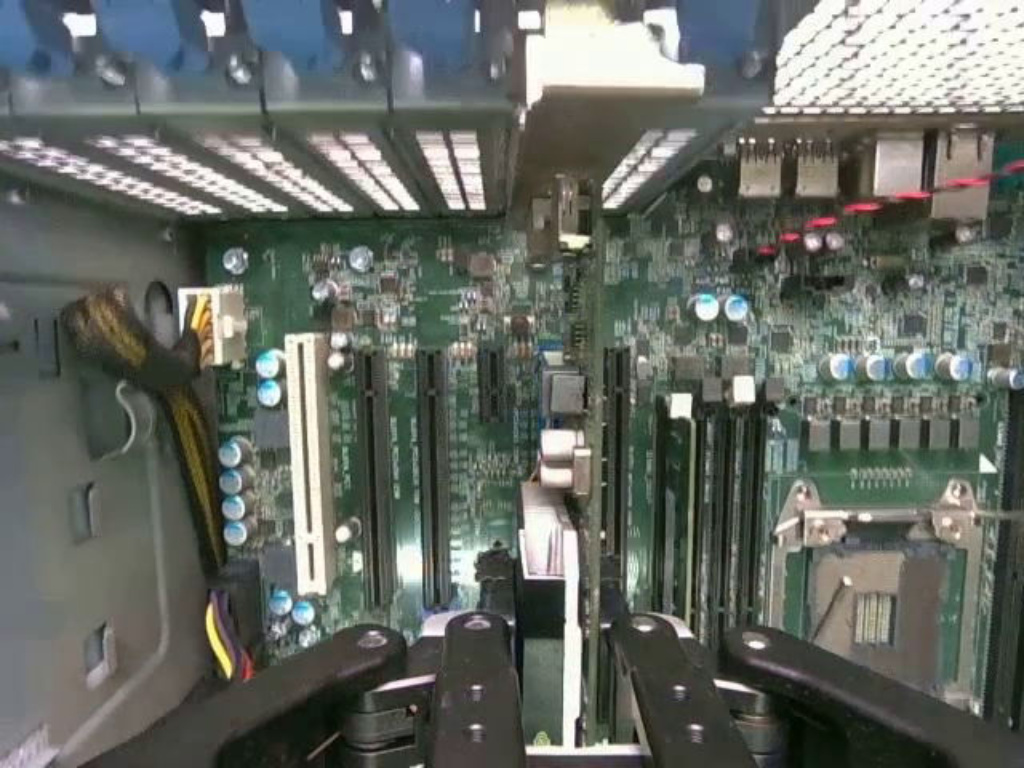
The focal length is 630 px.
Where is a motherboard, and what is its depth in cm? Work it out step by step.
Pixel: (794, 399)
Edge pixels: (218, 390), (1003, 445)
Span in pixels = √((1003 − 218)² + (445 − 390)²) = 787 px
Real span ≈ 27.3 cm
Distance from the camera = focal length × real span ÷ span in pixels = 630 × 27.3 ÷ 787 = 21.9 cm
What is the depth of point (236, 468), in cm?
21.0
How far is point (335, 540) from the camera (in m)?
0.217
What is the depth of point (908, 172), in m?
0.181
